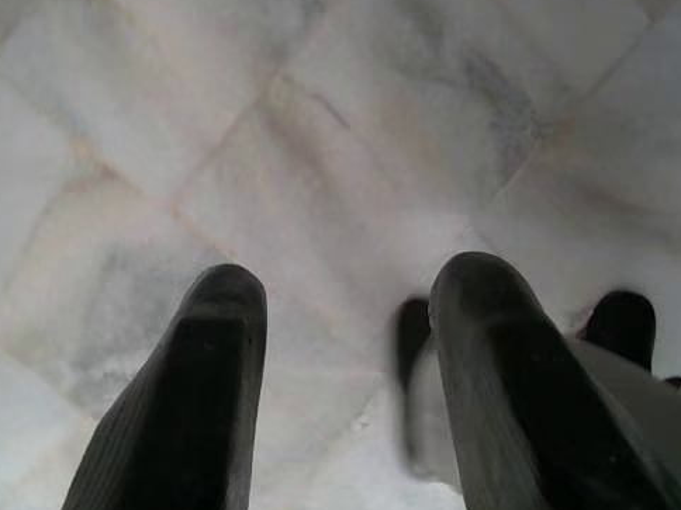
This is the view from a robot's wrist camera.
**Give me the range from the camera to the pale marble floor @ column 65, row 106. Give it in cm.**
68.6 cm

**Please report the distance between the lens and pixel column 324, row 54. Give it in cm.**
67.5 cm

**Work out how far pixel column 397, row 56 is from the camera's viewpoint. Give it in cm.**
67.4 cm

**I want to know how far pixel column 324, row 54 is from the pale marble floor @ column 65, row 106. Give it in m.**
0.318 m

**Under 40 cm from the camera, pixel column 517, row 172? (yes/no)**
No

